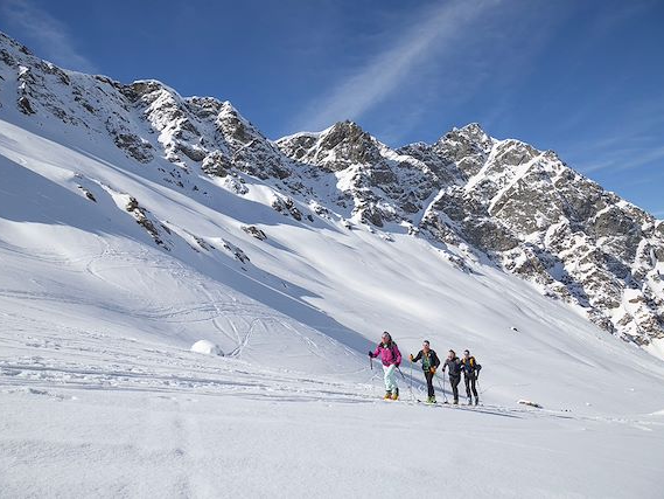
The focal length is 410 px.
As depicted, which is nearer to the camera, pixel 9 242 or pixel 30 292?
pixel 30 292

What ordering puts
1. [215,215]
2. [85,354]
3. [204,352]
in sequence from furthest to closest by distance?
[215,215], [204,352], [85,354]

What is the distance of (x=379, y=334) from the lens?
1498 inches

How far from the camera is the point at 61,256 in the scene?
78.8ft

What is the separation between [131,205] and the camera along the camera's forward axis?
36.7 metres

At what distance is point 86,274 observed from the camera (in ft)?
76.2

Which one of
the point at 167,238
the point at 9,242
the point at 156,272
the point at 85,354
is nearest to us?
the point at 85,354

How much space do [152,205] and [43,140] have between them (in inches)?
734

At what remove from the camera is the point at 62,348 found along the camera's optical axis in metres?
9.59

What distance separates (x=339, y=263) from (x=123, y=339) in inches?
2256

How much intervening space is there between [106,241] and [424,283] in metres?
60.5

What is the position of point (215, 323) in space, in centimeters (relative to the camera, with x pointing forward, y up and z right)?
(2425, -436, -694)

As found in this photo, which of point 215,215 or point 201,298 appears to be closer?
point 201,298

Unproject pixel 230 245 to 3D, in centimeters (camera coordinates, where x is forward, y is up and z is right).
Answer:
(4519, 38, -1125)

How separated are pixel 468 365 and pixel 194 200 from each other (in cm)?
6713

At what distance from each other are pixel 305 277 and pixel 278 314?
2379 centimetres

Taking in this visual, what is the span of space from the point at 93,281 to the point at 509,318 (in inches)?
2697

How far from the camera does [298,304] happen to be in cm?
3674

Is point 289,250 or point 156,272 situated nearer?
point 156,272

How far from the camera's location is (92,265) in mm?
24514

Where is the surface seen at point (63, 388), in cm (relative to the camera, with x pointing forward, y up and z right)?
(551, -188, -364)

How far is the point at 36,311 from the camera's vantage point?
49.8 ft

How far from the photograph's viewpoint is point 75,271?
22888 millimetres
